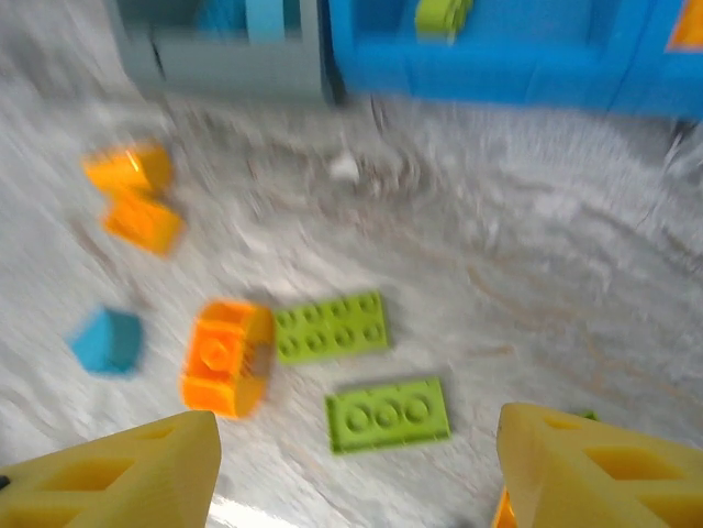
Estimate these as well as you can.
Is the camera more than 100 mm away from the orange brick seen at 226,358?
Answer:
yes
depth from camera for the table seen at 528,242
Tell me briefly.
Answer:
Depth: 244 mm.
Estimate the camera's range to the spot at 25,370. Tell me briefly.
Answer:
Roughly 305 mm.
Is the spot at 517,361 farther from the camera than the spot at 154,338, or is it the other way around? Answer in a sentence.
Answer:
The spot at 154,338 is further.
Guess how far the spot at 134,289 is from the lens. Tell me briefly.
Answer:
Roughly 302 mm.
